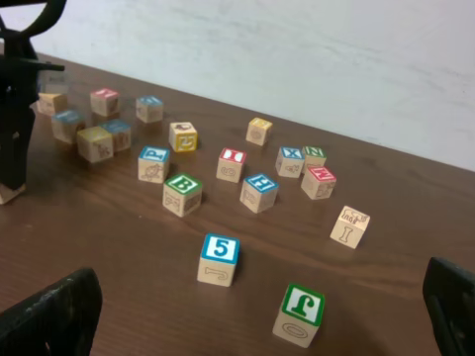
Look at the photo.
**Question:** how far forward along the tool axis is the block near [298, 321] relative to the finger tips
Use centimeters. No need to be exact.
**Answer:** 10

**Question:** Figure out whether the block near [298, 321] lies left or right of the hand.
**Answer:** right

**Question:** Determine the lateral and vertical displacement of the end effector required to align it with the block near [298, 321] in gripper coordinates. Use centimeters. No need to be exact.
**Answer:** 3 to the right, 12 down

